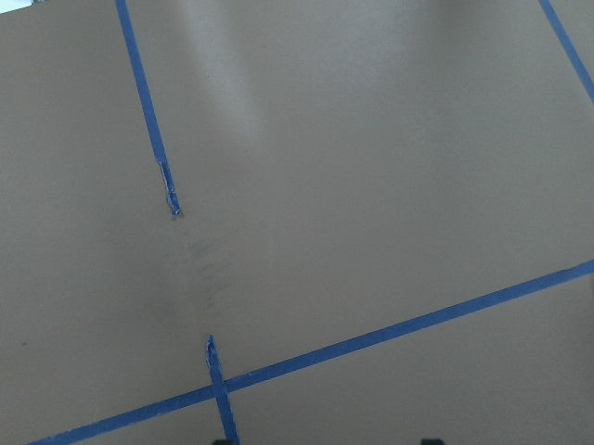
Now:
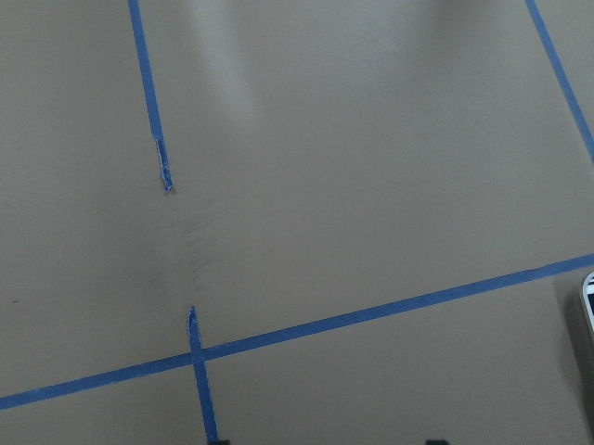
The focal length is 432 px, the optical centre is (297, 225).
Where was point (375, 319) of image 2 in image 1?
[404, 335]
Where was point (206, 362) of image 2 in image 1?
[229, 395]
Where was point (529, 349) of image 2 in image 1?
[571, 356]
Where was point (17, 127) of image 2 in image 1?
[14, 160]
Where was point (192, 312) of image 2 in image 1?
[211, 342]
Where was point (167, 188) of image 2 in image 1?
[175, 213]
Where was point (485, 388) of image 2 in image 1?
[529, 401]
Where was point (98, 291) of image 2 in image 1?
[110, 326]
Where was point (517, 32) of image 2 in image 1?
[526, 22]
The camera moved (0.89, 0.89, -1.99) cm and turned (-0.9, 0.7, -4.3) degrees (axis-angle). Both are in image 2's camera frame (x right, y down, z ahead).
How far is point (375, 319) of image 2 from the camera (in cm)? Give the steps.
Same point in image 1: (404, 335)
Lens distortion: small
Without the rotation = (404, 335) rotated by (0.9, -0.7, 4.3) degrees = (390, 335)
Disparity in y = 335 − 319 = 16 px
Pixels from centre = 335 − 225 = 110 px
Depth = (focal length × move down − pixels from centre × move ahead) ÷ disparity = (432 × 0.89 − 110 × (-1.99)) ÷ 16 = (384.48 − (-218.9)) ÷ 16 = 603.38 ÷ 16 = 37.7 cm
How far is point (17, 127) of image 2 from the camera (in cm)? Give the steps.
Same point in image 1: (14, 160)
Lens distortion: small
Without the rotation = (14, 160) rotated by (0.9, -0.7, 4.3) degrees = (12, 131)
Disparity in x = 12 − 17 = -5 px, too small to triangulate
Depth ≈ 40.7 cm
